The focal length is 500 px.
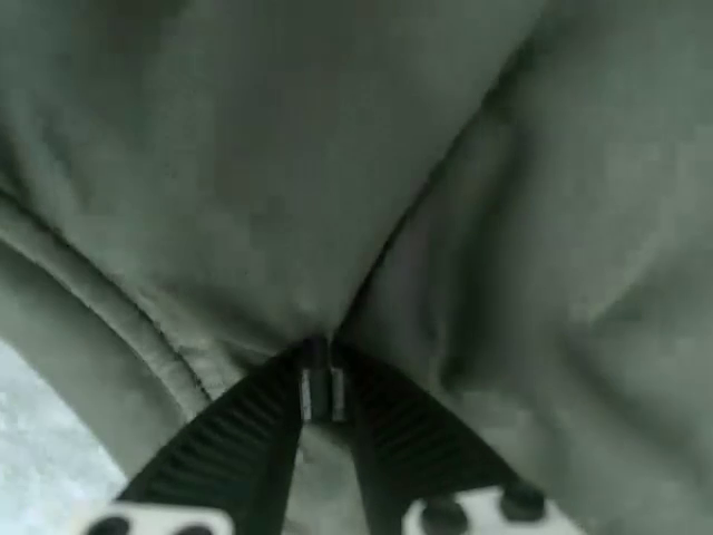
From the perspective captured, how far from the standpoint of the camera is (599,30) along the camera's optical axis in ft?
0.298

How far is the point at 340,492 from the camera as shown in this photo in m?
0.134

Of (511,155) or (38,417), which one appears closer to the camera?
(511,155)

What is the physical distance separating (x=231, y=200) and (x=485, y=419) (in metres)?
0.079

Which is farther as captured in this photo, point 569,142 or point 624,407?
point 624,407

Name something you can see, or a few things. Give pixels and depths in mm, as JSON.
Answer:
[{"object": "olive shirt", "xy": [335, 167], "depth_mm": 103}]

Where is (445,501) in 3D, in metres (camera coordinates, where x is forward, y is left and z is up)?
(0.077, -0.014, -0.035)

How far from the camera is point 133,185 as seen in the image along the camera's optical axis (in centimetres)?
10.6

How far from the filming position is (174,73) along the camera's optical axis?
97 mm

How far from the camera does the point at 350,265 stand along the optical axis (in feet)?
0.365

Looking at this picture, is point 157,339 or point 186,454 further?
point 157,339

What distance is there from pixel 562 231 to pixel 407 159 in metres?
0.035

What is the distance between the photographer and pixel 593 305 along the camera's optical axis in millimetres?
111

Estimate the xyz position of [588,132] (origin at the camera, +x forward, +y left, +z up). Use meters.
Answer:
(0.097, -0.045, 0.026)

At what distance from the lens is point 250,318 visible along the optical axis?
0.117 metres

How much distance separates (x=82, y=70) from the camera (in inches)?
3.80

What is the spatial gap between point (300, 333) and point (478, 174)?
5.4 cm
